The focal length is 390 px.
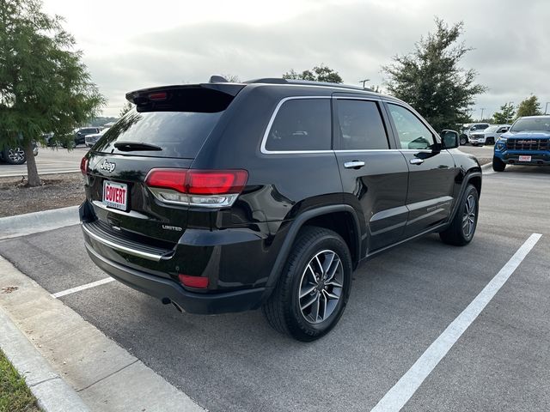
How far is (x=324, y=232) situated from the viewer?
8.95 feet

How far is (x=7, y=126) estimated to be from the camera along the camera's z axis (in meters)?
7.06

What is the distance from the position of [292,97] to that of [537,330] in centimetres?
253

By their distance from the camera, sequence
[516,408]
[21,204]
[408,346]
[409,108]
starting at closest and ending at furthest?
[516,408]
[408,346]
[409,108]
[21,204]

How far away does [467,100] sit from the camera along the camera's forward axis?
609 inches

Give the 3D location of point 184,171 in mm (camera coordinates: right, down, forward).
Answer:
(-500, -192, 2139)

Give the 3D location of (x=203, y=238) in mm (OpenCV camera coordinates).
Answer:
(-390, 175, 2105)

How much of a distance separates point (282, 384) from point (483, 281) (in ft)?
8.41

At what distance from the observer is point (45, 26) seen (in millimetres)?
7621

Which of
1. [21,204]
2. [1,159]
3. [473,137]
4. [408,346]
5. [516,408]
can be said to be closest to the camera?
[516,408]

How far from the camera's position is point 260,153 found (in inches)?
91.2

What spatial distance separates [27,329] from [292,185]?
2.27 metres

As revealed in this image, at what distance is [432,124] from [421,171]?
1291 cm

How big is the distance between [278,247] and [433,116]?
15.2 m

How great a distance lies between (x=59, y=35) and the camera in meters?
7.77

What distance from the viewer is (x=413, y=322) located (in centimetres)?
305

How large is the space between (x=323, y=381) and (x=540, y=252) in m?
3.81

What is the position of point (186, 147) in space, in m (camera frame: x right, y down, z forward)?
(-0.52, -0.34, 2.27)

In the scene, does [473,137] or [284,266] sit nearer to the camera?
[284,266]

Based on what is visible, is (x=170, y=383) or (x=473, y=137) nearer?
(x=170, y=383)

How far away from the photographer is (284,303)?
8.16ft

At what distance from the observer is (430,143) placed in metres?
4.10

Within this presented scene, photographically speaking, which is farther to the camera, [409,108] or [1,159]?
[1,159]
